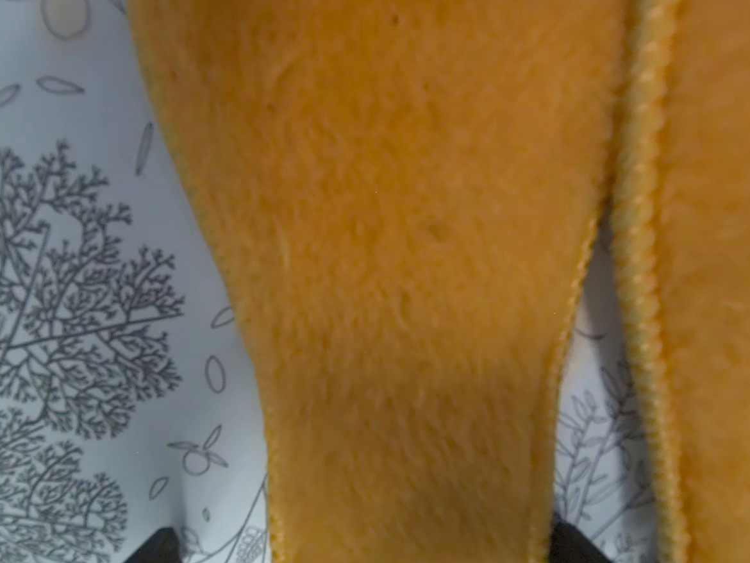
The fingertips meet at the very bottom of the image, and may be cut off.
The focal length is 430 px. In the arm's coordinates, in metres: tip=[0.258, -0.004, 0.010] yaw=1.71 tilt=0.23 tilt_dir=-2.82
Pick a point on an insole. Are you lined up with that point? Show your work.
Insole: at (381, 65)
Going straight down, the gripper lands at: (362, 551)
Error right in the picture: about 0.002 m
Error up in the picture: about 0.090 m
Picture right, in the arm's axes = (cos(yaw), sin(yaw)) = (cos(1.71), sin(1.71)) = (-0.139, 0.990)
Picture up, in the arm's axes = (-sin(yaw), cos(yaw)) = (-0.990, -0.139)
Move = error right * picture right + error up * picture up = 0.002 * (-0.139, 0.990) + 0.090 * (-0.990, -0.139) = (-0.089, -0.011) m
Goal = tip + move = (0.258, -0.004) + (-0.089, -0.011) = (0.169, -0.015) m
Length of the move = sqrt((-0.089)^2 + (-0.011)^2) = 0.090 m
Lined up (within 0.02 m)? 0.090 >= 0.02, so no
